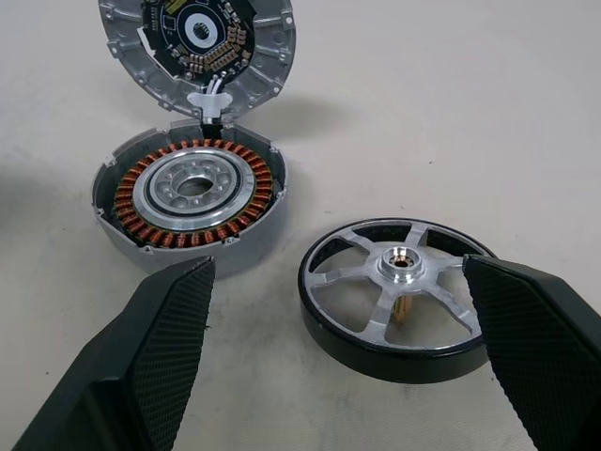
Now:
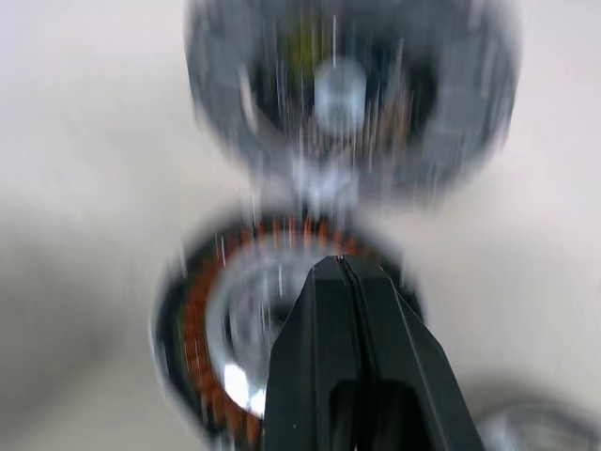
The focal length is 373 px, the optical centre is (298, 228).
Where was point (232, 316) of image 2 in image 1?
[151, 185]
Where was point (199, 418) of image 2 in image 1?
[128, 238]
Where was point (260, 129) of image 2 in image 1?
[157, 59]
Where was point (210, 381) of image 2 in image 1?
[136, 218]
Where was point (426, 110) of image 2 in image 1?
[251, 20]
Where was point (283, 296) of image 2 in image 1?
[189, 171]
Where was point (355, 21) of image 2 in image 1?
out of view
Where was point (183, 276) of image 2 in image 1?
[115, 167]
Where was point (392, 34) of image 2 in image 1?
out of view
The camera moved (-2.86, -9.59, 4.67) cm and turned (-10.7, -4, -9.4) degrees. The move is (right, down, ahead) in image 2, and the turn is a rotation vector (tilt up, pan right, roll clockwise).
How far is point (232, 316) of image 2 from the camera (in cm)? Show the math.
In image 1: (151, 185)
Lens distortion: small
With the camera's turn undone = (151, 185) rotated by (10.7, 4, 9.4) degrees = (189, 92)
Parallax in y = 92 - 316 = -224 px
Pixels from centre = 92 - 228 = -136 px
Depth = (focal length * move down - pixels from centre * move ahead) / parallax = (373 * (-9.59) - (-136) * 4.67) / (-224) = (-3577.07 - (-635.12)) / (-224) = -2941.95 / (-224) = 13.1 cm
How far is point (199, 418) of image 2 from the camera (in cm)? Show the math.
In image 1: (128, 238)
Lens distortion: small
With the camera's turn undone = (128, 238) rotated by (10.7, 4, 9.4) degrees = (162, 143)
Parallax in y = 143 - 418 = -275 px
Pixels from centre = 143 - 228 = -85 px
Depth = (focal length * move down - pixels from centre * move ahead) / parallax = (373 * (-9.59) - (-85) * 4.67) / (-275) = (-3577.07 - (-396.95)) / (-275) = -3180.12 / (-275) = 11.6 cm
